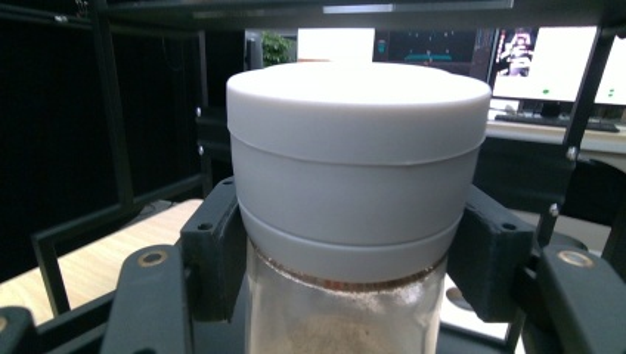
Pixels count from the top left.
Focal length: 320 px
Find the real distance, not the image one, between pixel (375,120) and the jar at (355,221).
2.0 centimeters
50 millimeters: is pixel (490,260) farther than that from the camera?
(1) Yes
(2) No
1
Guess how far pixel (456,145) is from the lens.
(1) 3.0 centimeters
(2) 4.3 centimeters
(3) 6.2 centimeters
3
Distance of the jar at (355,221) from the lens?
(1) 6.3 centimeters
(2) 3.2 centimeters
1
